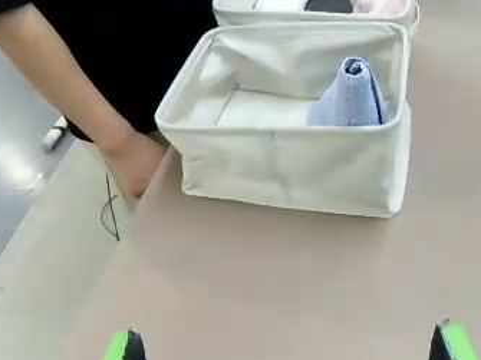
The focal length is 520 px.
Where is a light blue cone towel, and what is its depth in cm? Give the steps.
Pixel: (352, 101)
Edges: (346, 59), (346, 125)
Apparent size = 125 − 59 = 66 px
Actual size ≈ 6.7 cm
Depth = focal length × actual size ÷ apparent size = 520 × 6.7 ÷ 66 = 52.8 cm
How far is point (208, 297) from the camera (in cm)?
56.4
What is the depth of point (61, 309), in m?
1.61
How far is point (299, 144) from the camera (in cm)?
54.3
